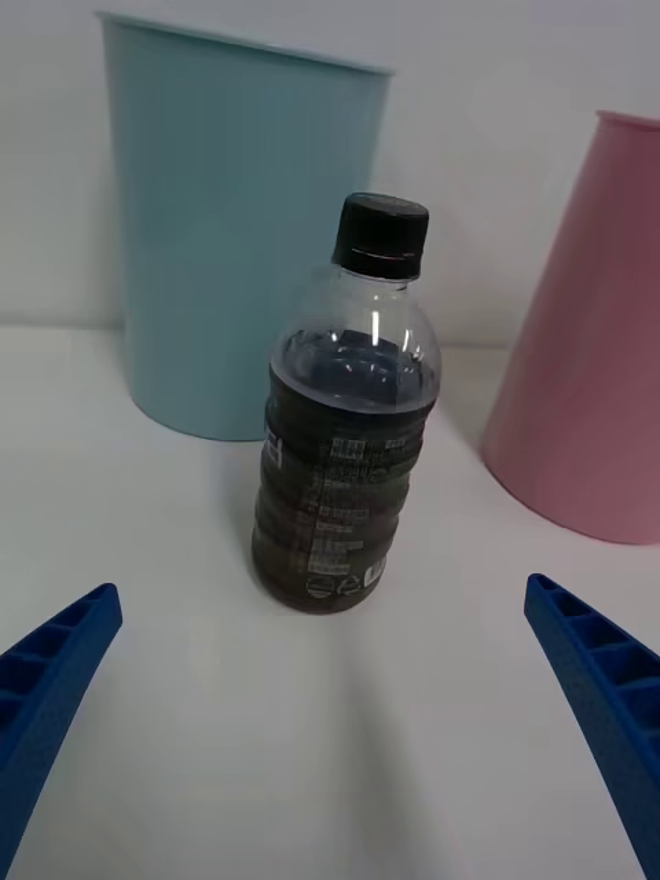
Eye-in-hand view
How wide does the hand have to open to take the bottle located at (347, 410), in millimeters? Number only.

62

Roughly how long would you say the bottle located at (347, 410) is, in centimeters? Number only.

18.2

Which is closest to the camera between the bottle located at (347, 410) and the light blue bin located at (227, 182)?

bottle

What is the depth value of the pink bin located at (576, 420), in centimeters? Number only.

31.1

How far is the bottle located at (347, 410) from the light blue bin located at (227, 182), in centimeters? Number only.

15.2

